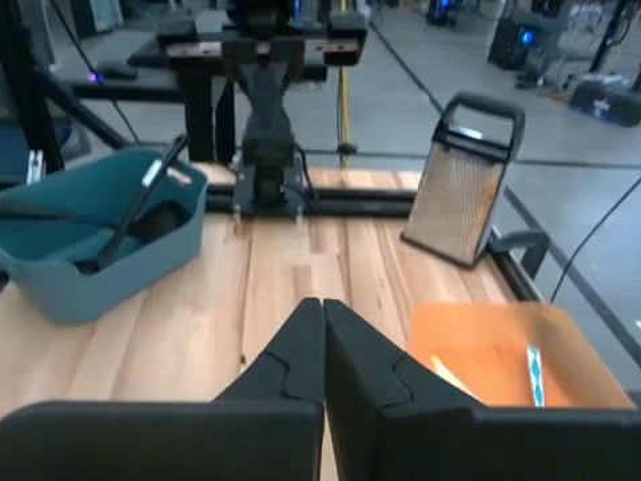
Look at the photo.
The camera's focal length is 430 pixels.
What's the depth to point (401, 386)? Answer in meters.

0.064 meters.

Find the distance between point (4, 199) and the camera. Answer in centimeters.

51.0 centimeters.

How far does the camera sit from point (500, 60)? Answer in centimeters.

511.6 centimeters.

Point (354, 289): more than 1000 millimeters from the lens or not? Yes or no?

No.

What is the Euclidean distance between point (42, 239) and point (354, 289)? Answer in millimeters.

445 millimeters.

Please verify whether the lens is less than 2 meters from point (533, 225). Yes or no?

No.

